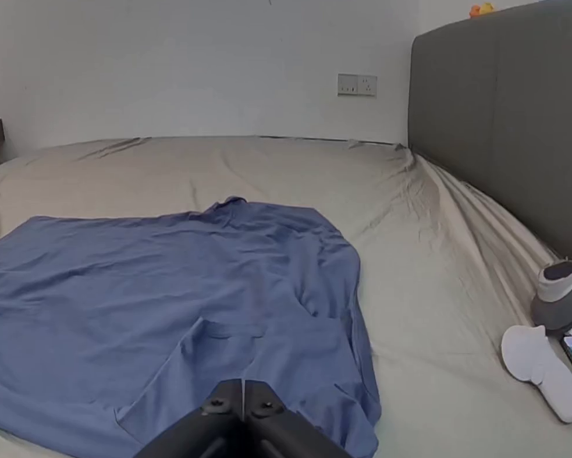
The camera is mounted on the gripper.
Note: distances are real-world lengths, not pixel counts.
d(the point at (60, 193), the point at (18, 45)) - 1.317 m
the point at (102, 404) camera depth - 0.235 m
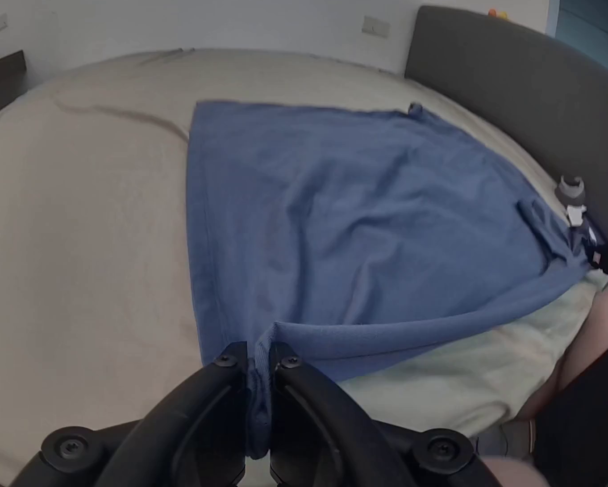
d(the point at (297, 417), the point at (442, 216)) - 0.262 m
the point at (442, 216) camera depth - 0.262 m
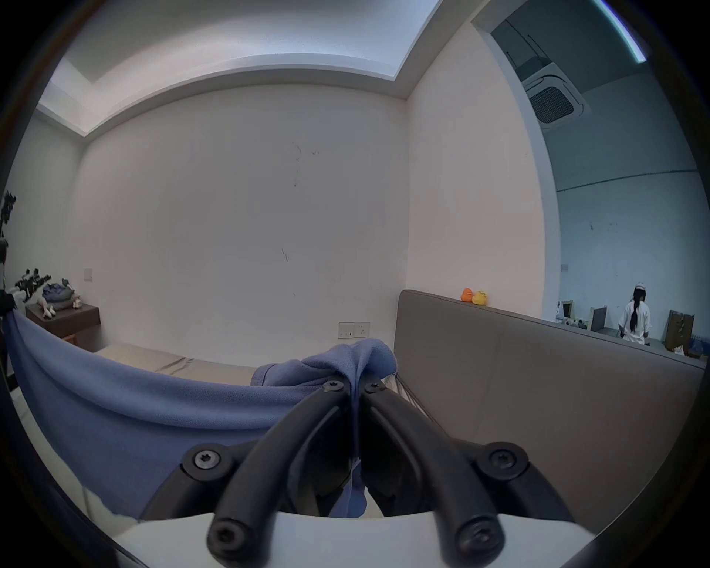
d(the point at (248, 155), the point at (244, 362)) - 1.180 m
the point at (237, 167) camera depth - 0.945 m
